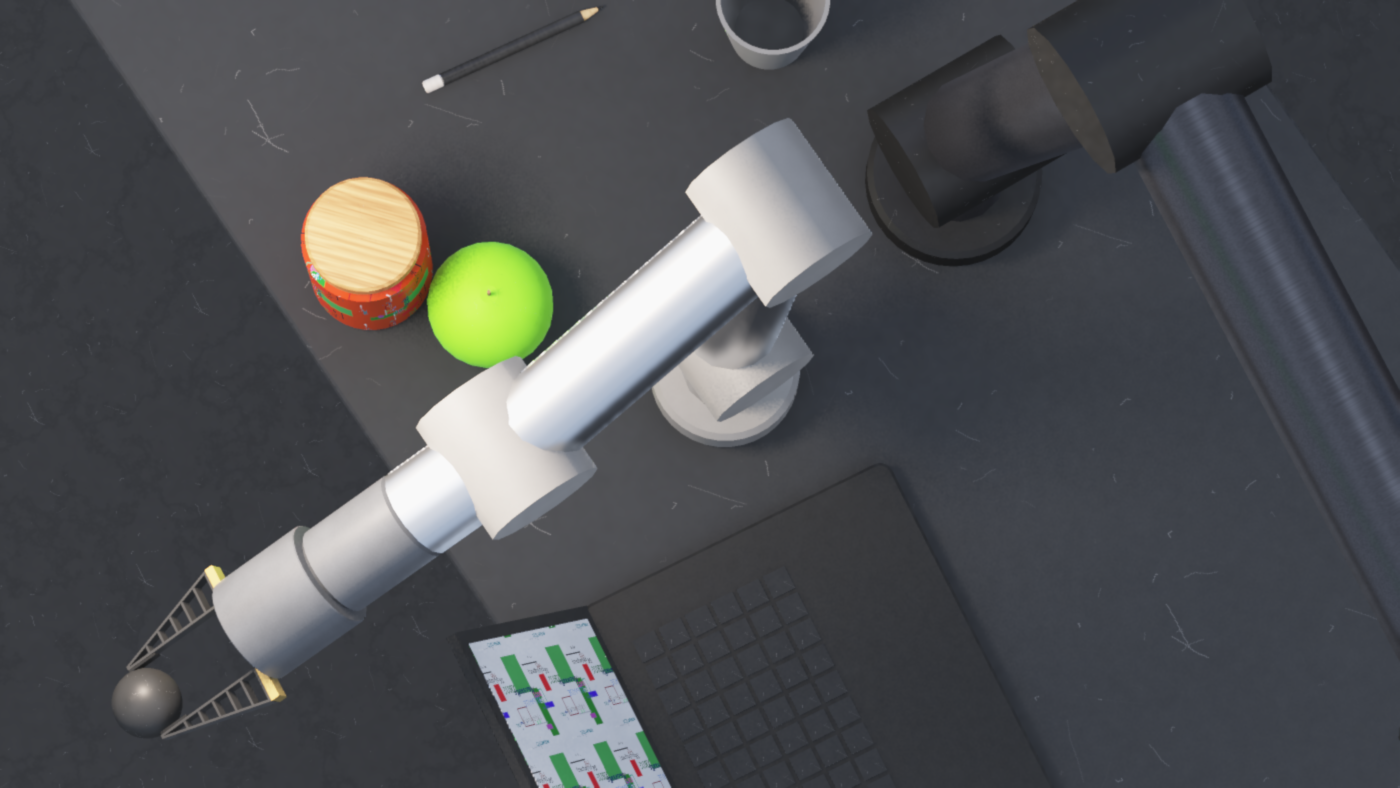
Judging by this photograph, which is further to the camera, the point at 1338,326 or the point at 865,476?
the point at 865,476

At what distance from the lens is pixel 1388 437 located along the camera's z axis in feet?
9.147

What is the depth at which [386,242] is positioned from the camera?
3.430 metres

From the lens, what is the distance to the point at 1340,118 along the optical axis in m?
4.506

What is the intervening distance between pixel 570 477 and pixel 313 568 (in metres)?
0.169

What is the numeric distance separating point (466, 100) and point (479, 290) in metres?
0.161

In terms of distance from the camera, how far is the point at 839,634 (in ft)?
11.523

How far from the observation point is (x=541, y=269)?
3.514m

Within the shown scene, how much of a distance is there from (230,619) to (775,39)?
62.4 cm

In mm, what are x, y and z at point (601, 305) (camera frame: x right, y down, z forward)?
(-57, -51, 3129)

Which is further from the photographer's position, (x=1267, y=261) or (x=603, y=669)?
(x=603, y=669)

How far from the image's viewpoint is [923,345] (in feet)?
11.668

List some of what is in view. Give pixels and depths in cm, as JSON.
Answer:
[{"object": "jar", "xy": [367, 253], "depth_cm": 342.8}]

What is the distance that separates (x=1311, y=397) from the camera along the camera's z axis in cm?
278.4

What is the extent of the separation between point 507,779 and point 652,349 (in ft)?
4.414

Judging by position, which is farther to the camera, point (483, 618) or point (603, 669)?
point (483, 618)

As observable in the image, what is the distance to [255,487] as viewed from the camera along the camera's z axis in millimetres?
4441

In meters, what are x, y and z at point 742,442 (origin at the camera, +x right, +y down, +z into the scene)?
(0.028, 0.032, 3.529)
